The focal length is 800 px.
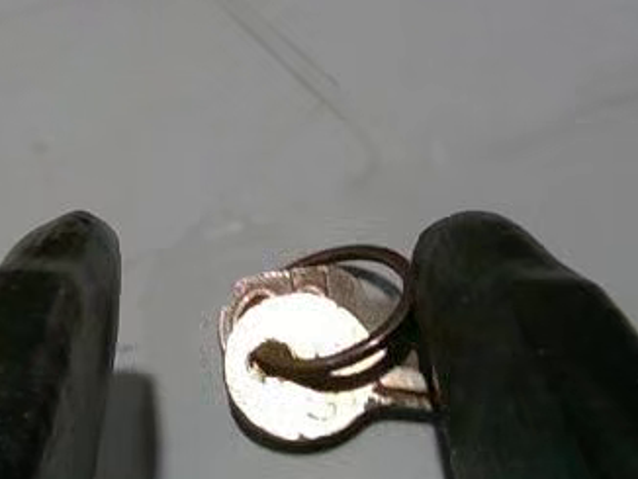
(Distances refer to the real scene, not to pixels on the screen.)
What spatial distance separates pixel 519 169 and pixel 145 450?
81mm

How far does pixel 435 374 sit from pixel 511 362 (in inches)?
1.10

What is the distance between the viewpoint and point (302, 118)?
0.165 meters

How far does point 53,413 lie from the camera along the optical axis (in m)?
0.064

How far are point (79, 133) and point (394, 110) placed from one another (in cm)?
6.8

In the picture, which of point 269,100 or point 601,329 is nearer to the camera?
point 601,329

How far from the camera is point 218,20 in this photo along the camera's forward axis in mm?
199

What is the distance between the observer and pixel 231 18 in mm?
198

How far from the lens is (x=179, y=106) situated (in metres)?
0.173

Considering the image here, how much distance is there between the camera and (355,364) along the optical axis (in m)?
0.116

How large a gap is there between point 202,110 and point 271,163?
0.084ft

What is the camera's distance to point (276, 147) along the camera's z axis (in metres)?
0.159

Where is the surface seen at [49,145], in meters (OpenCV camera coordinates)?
(-0.059, -0.021, 0.167)

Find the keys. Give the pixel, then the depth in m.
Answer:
(314,366), 0.114 m

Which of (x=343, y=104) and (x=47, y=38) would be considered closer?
(x=343, y=104)

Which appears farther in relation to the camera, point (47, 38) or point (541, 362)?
point (47, 38)

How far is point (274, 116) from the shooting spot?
6.55 inches

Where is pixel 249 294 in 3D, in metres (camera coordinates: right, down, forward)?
(-0.011, 0.009, 0.125)
